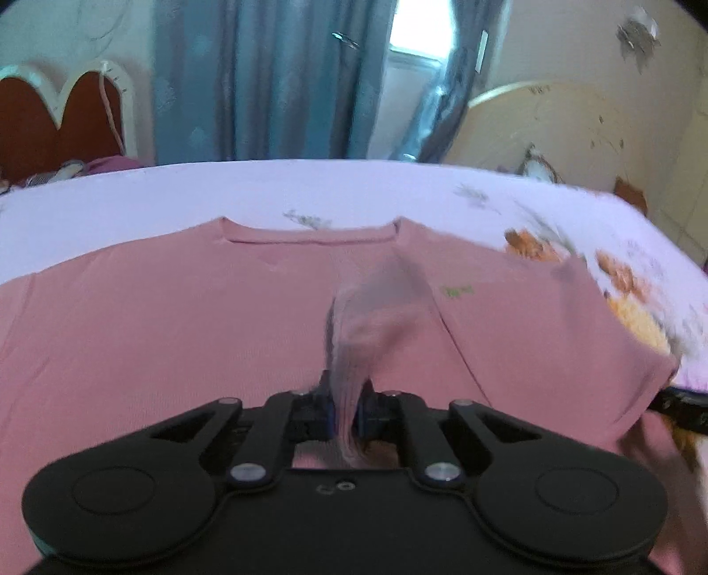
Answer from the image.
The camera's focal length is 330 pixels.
Prompt: Depth of the point at (435,145) from the viewer in meters? Tell me briefly.
Response: 1.155m, roughly.

Prompt: Work out how far the point at (469,267) is from the point at (332,142). Use meters. Tell me briefly.
Response: roughly 1.026m

Prompt: Which of these two is further from the camera: the point at (263,263), the point at (332,142)? Tell me briefly.
Response: The point at (332,142) is more distant.

Prompt: distance camera the point at (617,297)
Use meters. Tell me briefly.
Response: Looks like 0.281m.

Prompt: Distance from camera: which is greater, the point at (254,469) or the point at (469,267)? Tell me briefly.
Response: Probably the point at (469,267).

